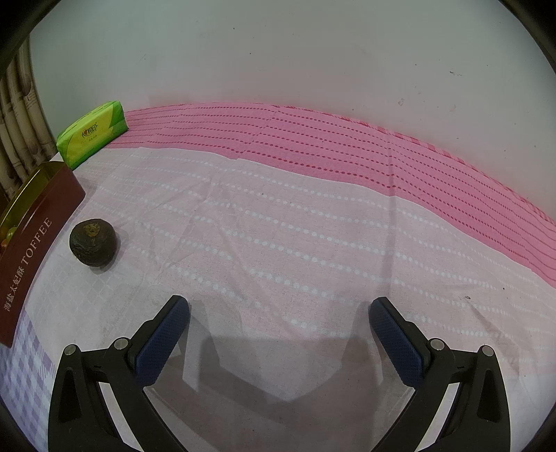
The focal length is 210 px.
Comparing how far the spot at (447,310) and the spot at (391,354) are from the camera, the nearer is the spot at (391,354).
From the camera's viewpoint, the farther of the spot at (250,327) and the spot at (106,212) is the spot at (106,212).
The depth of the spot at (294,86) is 9.6 inches.
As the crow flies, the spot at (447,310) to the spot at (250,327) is 5.0 inches.
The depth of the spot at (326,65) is 8.2 inches.
